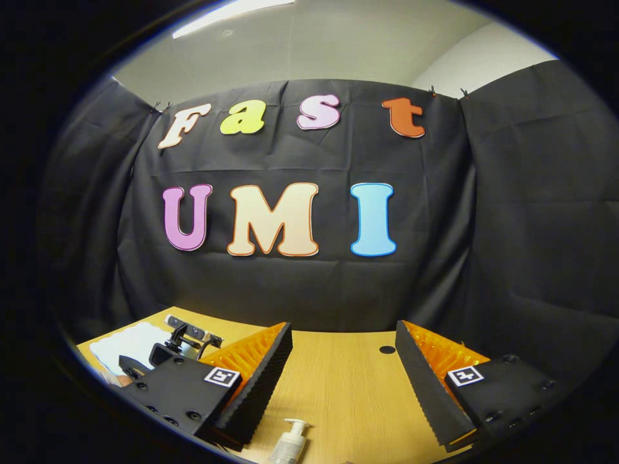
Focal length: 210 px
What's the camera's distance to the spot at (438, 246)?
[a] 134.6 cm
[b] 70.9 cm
[b] 70.9 cm
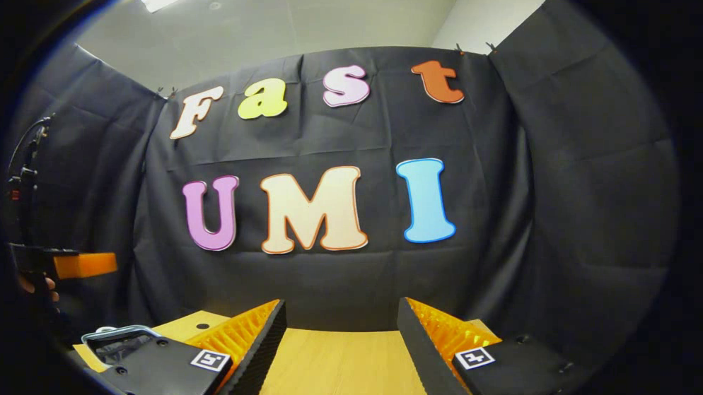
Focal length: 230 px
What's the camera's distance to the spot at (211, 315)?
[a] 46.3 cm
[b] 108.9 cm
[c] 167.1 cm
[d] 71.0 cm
[d] 71.0 cm
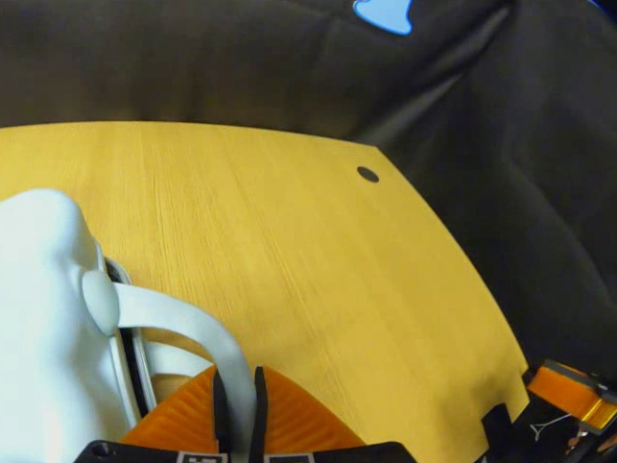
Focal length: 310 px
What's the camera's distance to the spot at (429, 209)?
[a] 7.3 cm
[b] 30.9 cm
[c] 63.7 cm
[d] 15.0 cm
[c] 63.7 cm
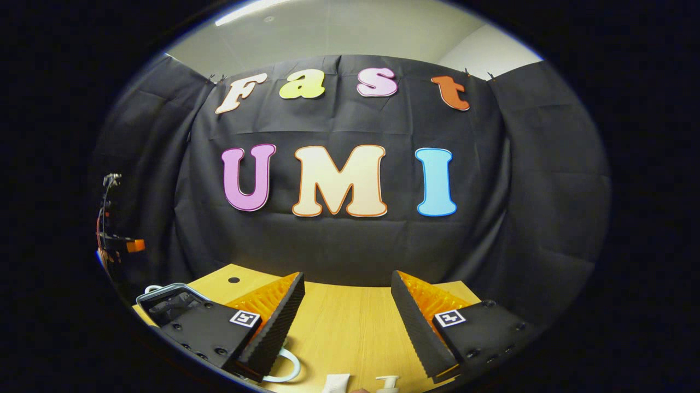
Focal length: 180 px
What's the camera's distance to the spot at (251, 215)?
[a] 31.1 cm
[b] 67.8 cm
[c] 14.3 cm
[b] 67.8 cm
